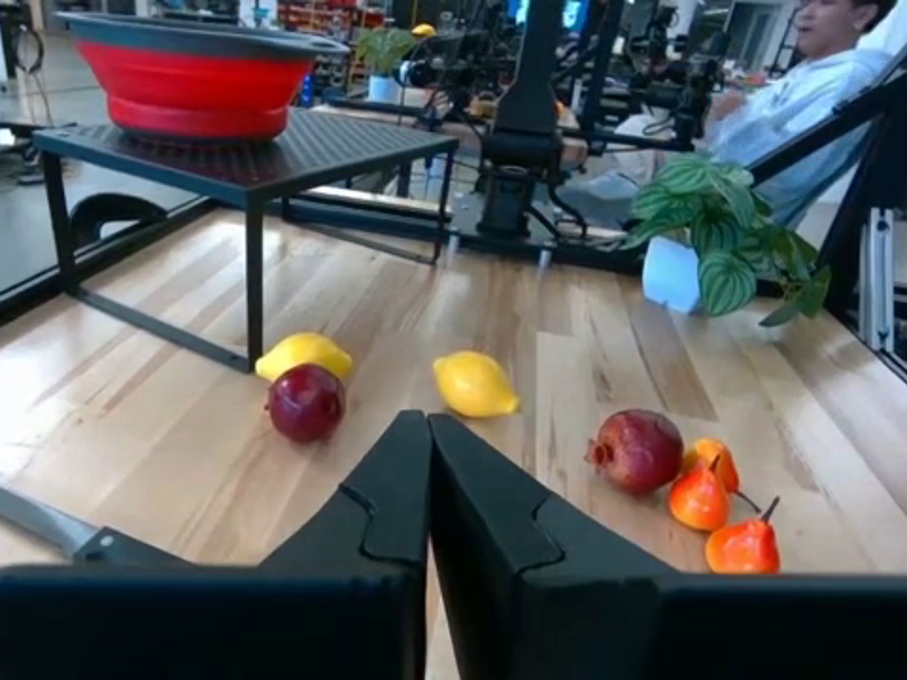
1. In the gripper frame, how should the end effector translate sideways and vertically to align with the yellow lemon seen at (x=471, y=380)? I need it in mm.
right 58, down 108
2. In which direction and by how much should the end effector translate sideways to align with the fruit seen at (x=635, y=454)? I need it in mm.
right 144
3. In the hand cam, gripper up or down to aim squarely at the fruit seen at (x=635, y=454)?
down
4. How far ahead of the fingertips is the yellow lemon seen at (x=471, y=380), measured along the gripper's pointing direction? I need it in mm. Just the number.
284
